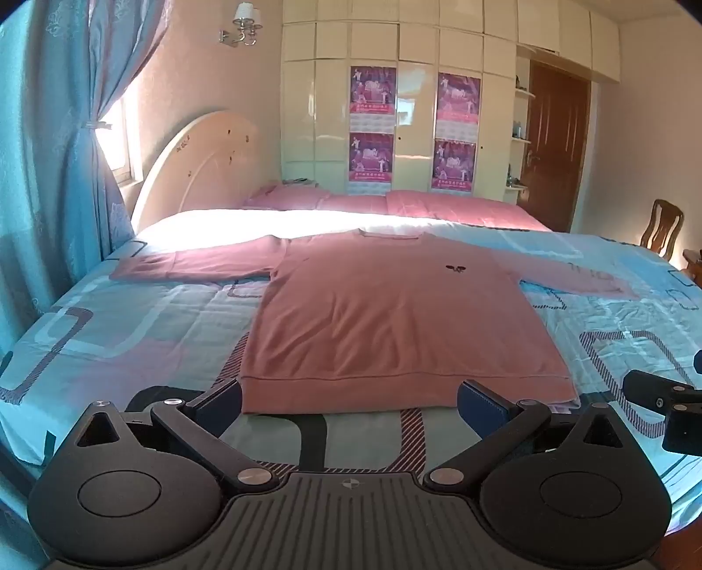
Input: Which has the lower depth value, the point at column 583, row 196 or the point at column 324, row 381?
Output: Comparing the point at column 583, row 196 with the point at column 324, row 381, the nearer to the camera is the point at column 324, row 381.
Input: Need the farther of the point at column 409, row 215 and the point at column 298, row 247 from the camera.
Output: Of the point at column 409, row 215 and the point at column 298, row 247, the camera is farther from the point at column 409, row 215.
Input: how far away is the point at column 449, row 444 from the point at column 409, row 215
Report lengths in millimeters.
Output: From the point at column 409, row 215 to the point at column 449, row 444 it is 1591 millimeters.
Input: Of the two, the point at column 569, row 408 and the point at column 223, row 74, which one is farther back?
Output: Comparing the point at column 223, row 74 and the point at column 569, row 408, the more distant object is the point at column 223, row 74.
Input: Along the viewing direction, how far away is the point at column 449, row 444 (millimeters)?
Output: The point at column 449, row 444 has a depth from the camera of 337 millimeters.
